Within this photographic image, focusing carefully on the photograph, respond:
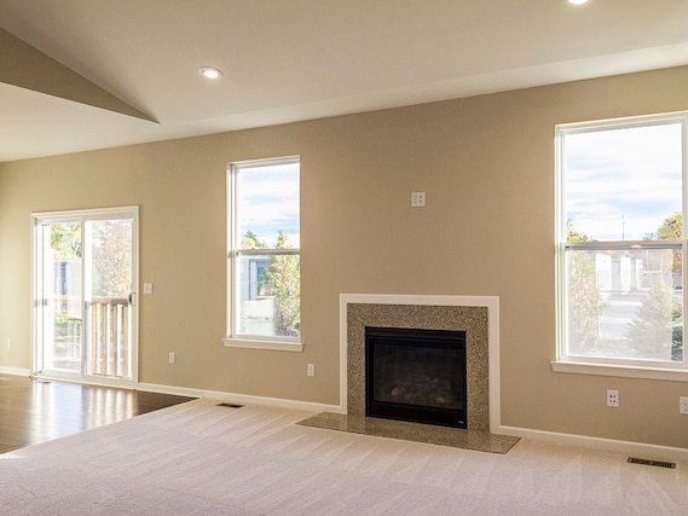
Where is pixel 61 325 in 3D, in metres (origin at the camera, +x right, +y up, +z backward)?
(-3.44, -0.82, -7.24)

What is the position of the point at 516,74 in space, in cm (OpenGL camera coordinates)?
(124, 132, -429)

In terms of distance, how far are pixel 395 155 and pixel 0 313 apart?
18.7 ft

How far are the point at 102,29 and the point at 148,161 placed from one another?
2.35m

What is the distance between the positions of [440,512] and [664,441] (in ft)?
6.37

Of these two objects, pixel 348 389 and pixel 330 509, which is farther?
pixel 348 389

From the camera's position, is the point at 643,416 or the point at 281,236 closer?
the point at 643,416

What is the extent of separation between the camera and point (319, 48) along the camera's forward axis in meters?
4.21

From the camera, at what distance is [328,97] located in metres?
4.85

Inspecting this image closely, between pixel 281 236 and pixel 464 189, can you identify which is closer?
pixel 464 189

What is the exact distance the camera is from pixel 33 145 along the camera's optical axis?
656 centimetres

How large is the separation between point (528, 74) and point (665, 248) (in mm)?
1569

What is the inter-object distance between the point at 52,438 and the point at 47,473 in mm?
875

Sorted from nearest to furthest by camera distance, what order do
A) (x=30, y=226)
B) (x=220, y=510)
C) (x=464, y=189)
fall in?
(x=220, y=510)
(x=464, y=189)
(x=30, y=226)

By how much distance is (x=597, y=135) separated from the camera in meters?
4.48

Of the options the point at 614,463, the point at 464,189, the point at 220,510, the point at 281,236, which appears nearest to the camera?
the point at 220,510

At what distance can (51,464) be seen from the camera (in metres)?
3.94

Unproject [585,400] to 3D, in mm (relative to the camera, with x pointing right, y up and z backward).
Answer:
(1765, -1041, -4376)

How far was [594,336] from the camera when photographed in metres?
4.47

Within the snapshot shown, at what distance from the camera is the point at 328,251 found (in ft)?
17.8

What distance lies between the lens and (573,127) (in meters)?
4.53

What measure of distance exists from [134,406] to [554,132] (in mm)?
4428

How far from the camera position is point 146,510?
3209 millimetres
